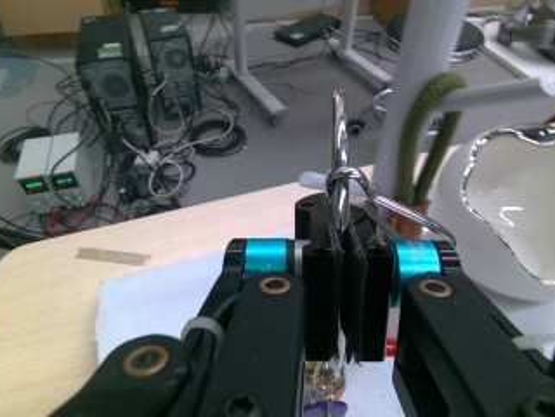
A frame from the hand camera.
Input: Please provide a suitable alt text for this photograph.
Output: A black gripper with turquoise cylindrical parts holds a shiny metal item above a light wooden table in a cluttered workspace.
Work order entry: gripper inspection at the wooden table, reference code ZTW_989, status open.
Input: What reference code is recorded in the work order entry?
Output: ZTW_989
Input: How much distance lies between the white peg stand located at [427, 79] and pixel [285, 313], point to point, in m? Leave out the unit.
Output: 0.12
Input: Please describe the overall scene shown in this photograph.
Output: The view looks past two black mechanical fingers gripping a shiny metal object over a pale wooden tabletop. A curved green object and a white vessel with a silvery rim are visible on the right. Behind the table, black computer equipment and many tangled cables rest on a grey floor.
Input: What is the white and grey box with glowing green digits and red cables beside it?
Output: It appears to be a bench power supply with digital displays.
